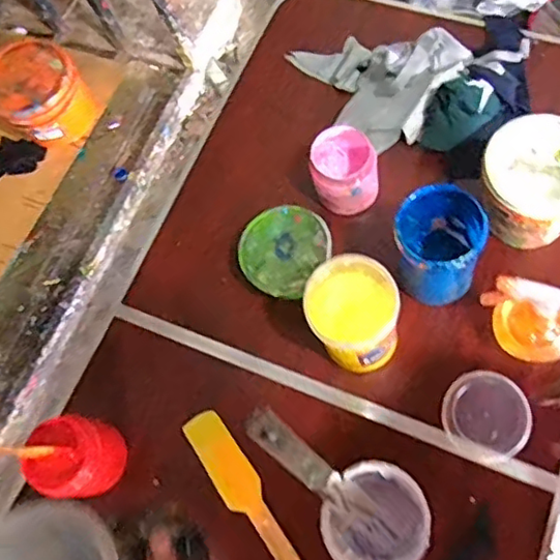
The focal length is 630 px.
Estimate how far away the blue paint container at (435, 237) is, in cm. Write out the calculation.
Edges: (441, 183), (441, 306)
Physical span: about 14.4 cm
Span in the image = 306 - 183 = 123 px
Distance from the camera = focal length * physical span / span in the image = 630 * 14.4 / 123 = 73.8 cm
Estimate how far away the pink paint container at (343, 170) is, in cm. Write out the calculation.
Edges: (343, 125), (343, 216)
Physical span: about 12.2 cm
Span in the image = 216 - 125 = 91 px
Distance from the camera = focal length * physical span / span in the image = 630 * 12.2 / 91 = 84.5 cm
